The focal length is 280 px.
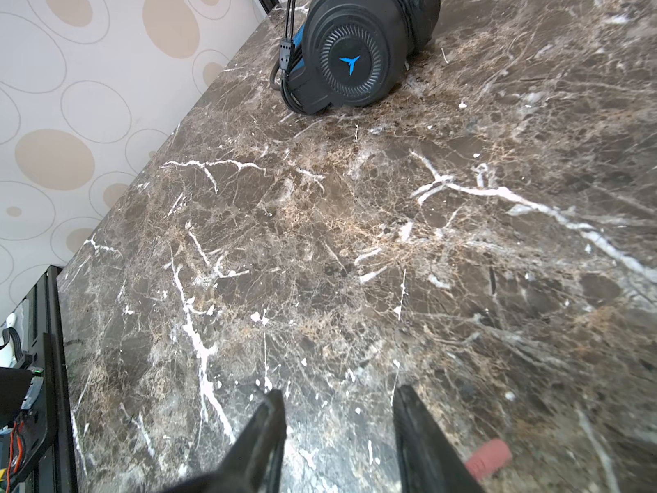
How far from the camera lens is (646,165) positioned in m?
0.149

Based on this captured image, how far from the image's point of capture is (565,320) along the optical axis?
0.140 meters

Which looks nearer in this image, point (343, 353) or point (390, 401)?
point (390, 401)

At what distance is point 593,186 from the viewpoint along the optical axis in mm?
159

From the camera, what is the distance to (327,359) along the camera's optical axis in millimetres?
198

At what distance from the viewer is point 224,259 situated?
0.309 metres

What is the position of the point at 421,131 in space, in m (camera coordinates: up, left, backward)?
(0.097, -0.085, -0.246)

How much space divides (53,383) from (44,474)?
10.6cm

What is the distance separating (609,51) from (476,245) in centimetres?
16.8

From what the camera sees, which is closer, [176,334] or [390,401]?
[390,401]

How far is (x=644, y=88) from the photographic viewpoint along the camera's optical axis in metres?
0.167

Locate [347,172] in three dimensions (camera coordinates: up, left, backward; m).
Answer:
(0.068, -0.020, -0.272)

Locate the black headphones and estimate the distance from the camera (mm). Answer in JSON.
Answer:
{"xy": [348, 60], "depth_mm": 250}

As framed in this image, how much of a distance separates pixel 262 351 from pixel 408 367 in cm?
12.1

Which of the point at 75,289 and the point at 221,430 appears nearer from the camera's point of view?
the point at 221,430

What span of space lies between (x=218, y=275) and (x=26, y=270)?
54.4 cm

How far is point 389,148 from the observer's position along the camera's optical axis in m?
0.257

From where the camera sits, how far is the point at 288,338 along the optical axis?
0.731 ft
